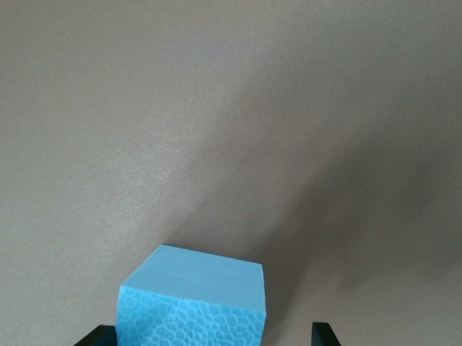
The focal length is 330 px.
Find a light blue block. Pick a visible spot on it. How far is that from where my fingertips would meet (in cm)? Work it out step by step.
Where the fingertips would meet: pixel (216, 328), depth ~ 16.4 cm
Light blue block: pixel (191, 317), depth ~ 13.4 cm
Ahead = object depth - fingertip depth = 13.4 - 16.4 = -3.0 cm
Right of the fingertips ~ -0.8 cm
Down from the fingertips ~ -1.5 cm
Distance = sqrt(ahead**2 + right**2 + down**2) = sqrt((-3.0)**2 + (-0.8)**2 + (-1.5)**2) = 3.4 cm
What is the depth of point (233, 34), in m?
0.174
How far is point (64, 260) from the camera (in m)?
0.195
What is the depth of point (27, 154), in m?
0.188
